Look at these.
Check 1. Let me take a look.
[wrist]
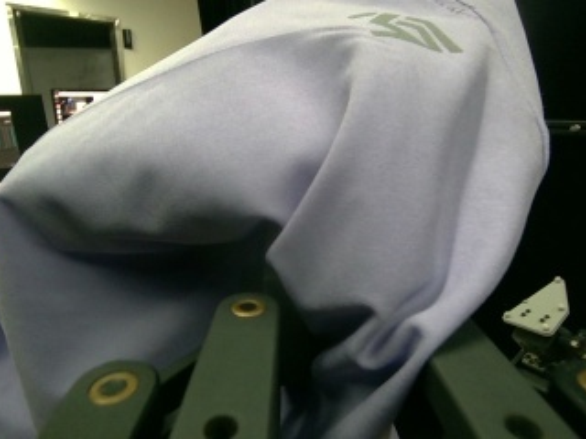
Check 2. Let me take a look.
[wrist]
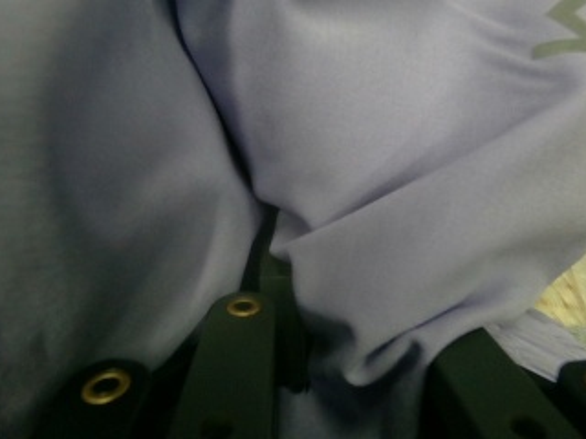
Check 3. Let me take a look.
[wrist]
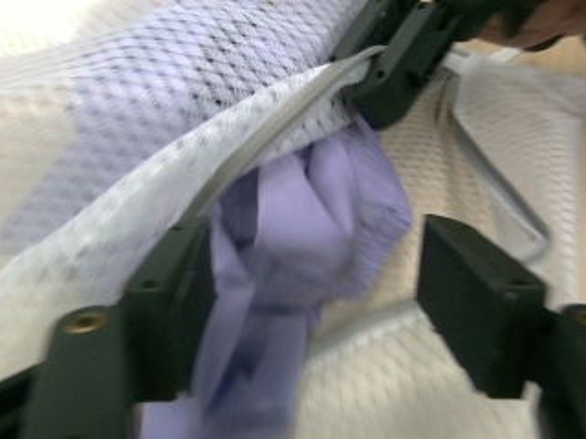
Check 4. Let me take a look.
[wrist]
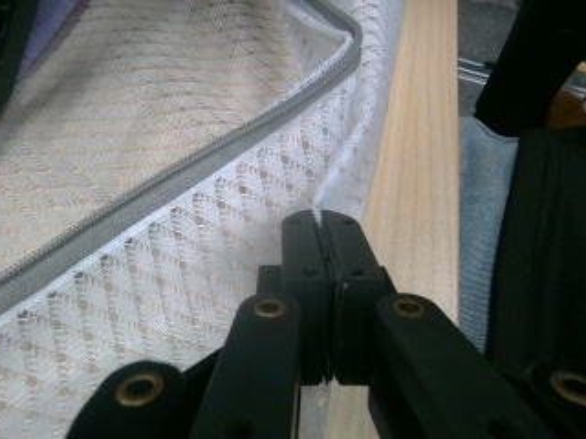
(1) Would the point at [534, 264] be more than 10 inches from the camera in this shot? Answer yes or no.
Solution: no
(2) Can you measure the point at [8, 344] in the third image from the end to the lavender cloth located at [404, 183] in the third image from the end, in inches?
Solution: As the crow flies, the point at [8, 344] in the third image from the end to the lavender cloth located at [404, 183] in the third image from the end is 2.9 inches.
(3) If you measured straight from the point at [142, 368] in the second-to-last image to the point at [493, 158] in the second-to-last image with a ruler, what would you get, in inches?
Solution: The Euclidean distance from the point at [142, 368] in the second-to-last image to the point at [493, 158] in the second-to-last image measures 8.9 inches.
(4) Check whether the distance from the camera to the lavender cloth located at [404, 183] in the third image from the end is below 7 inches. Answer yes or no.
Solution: yes
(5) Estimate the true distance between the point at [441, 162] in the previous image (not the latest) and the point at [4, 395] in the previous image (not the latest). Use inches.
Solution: The direct distance between the point at [441, 162] in the previous image (not the latest) and the point at [4, 395] in the previous image (not the latest) works out to 8.7 inches.
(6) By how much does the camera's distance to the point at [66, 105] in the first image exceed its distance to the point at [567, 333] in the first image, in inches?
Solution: Measured from the camera, the point at [66, 105] in the first image sits behind the point at [567, 333] in the first image by 47.1 inches.
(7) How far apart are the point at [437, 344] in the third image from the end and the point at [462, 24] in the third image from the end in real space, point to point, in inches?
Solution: The direct distance between the point at [437, 344] in the third image from the end and the point at [462, 24] in the third image from the end works out to 2.5 inches.
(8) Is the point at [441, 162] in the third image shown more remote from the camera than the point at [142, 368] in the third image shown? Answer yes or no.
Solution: yes
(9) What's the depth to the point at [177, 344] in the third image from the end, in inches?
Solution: Along the camera's viewing axis, the point at [177, 344] in the third image from the end is 3.1 inches out.
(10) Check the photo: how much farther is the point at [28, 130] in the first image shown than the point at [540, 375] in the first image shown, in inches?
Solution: The extra depth of the point at [28, 130] in the first image shown over the point at [540, 375] in the first image shown is 38.7 inches.
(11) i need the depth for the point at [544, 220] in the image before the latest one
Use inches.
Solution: The point at [544, 220] in the image before the latest one has a depth from the camera of 8.4 inches.
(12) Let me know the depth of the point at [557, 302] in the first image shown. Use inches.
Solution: Relative to the camera, the point at [557, 302] in the first image shown sits at a depth of 16.3 inches.
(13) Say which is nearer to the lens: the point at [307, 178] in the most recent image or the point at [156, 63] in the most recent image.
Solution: The point at [307, 178] in the most recent image and the point at [156, 63] in the most recent image differ in depth, and the closer of them is the point at [307, 178] in the most recent image.
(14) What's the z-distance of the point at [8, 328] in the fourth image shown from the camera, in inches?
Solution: Looking through the camera, the point at [8, 328] in the fourth image shown is about 3.2 inches away.
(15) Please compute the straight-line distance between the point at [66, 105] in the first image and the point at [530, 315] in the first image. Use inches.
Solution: The actual distance between the point at [66, 105] in the first image and the point at [530, 315] in the first image is close to 69.1 inches.
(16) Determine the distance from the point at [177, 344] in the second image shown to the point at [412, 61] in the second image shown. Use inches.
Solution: Between the point at [177, 344] in the second image shown and the point at [412, 61] in the second image shown, the distance is 2.9 inches.
